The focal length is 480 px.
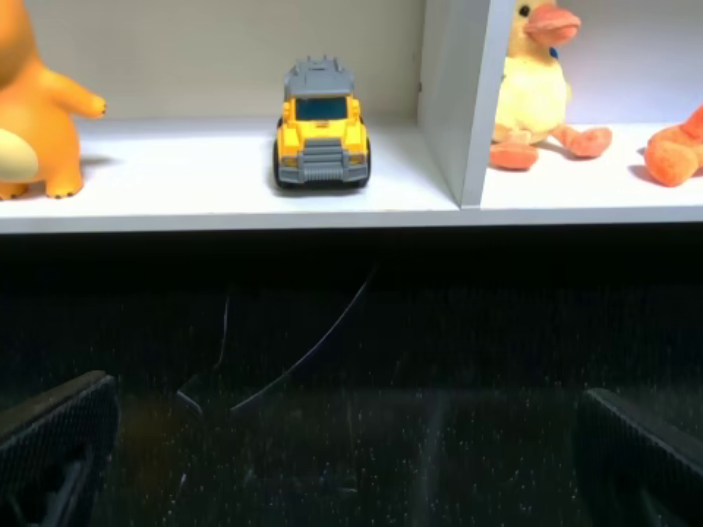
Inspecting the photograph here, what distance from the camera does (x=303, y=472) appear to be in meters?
0.247

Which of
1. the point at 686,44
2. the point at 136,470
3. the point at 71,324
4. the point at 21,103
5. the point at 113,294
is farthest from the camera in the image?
the point at 686,44

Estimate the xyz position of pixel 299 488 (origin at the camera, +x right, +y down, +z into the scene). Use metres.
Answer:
(-0.027, 0.115, 0.239)

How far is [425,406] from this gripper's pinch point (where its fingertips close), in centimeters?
20.2

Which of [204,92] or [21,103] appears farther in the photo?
[204,92]

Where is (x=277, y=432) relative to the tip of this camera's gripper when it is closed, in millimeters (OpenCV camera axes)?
(-36, 60, 171)

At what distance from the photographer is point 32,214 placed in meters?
0.292

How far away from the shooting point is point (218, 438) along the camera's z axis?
0.263 metres

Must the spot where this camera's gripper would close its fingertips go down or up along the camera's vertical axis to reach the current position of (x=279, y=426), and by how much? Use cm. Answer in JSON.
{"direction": "down", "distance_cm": 5.8}

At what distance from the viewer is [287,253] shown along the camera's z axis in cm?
42.7

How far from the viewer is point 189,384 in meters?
0.296

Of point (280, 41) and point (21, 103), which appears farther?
point (280, 41)

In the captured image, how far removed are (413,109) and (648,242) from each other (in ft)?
0.802

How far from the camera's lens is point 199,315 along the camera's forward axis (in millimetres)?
354

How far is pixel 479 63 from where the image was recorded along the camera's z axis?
259 mm

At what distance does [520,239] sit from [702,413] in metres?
0.201

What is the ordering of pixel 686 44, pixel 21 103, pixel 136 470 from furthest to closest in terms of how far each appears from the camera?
1. pixel 686 44
2. pixel 21 103
3. pixel 136 470

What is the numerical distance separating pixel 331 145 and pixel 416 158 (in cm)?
9.7

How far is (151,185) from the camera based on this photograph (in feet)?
1.063

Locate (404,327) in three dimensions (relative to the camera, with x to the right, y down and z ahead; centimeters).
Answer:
(3.8, 4.6, 34.5)

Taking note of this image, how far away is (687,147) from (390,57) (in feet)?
0.774

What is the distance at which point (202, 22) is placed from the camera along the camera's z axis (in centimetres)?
40.0

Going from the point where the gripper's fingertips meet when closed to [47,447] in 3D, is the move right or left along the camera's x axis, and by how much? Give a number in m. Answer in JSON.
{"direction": "left", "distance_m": 0.048}

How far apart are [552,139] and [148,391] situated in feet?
1.161

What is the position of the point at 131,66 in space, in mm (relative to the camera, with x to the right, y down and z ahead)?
(-201, -179, 418)

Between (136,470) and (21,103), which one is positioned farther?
(21,103)

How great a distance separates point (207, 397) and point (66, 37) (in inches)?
13.62
